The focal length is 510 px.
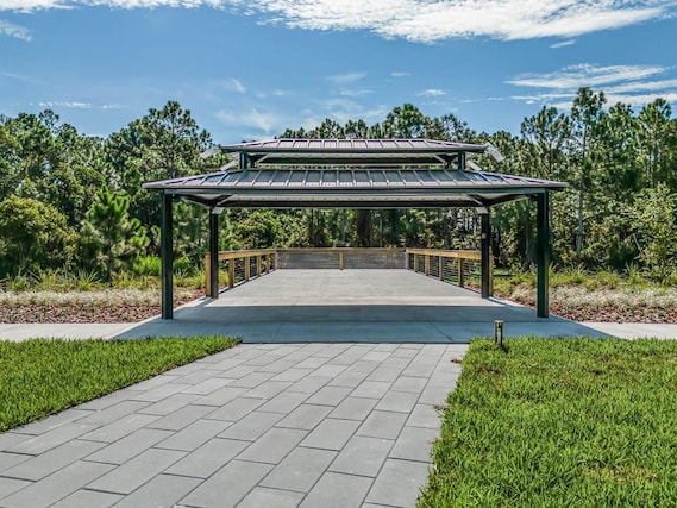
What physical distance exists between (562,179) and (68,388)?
93.0 ft

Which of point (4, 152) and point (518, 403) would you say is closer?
point (518, 403)

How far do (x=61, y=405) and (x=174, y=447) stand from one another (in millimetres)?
1355

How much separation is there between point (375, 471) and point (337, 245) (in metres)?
29.5

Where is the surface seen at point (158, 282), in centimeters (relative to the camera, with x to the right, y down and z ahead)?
(-491, 78, 1407)

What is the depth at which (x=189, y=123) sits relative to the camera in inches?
1569

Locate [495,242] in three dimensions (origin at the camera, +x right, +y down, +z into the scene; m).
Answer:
(9.84, -0.75, 32.21)

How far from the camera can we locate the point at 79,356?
5687mm

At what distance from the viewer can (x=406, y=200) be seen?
482 inches

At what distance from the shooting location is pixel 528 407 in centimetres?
383

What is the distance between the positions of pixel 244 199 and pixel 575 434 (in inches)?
375

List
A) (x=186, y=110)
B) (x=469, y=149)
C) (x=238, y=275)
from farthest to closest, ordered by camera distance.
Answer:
(x=186, y=110)
(x=238, y=275)
(x=469, y=149)

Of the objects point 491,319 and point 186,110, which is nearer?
point 491,319

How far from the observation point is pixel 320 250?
73.7 ft

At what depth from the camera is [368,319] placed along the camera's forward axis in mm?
8773

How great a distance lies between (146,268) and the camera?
17226 mm

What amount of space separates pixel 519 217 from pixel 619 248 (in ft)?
16.6

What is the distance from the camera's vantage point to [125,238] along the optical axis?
752 inches

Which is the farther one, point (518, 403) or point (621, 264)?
point (621, 264)

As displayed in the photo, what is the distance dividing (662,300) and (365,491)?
979 cm

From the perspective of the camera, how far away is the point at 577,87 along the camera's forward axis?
28.4 m

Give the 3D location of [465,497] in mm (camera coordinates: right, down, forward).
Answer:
(613, 1174, 2474)

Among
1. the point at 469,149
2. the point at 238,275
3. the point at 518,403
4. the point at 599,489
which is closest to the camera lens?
the point at 599,489
